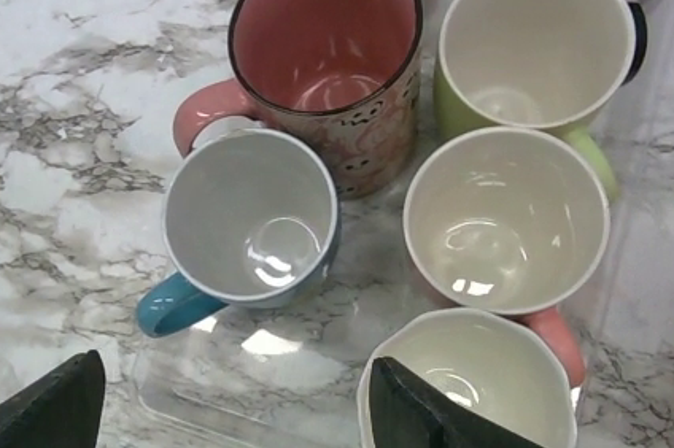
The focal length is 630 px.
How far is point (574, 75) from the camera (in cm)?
29.1
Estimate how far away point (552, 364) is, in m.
0.239
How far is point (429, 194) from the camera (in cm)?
28.4
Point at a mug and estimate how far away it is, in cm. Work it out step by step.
Pixel: (325, 72)
Endpoints: (227, 38), (418, 88)
Size in pixels = sqrt((418 - 227)^2 + (88 - 38)^2) = 197 px
Real size: about 9.0 cm
Distance = focal length * real size / size in pixels = 630 * 9.0 / 197 = 28.8 cm
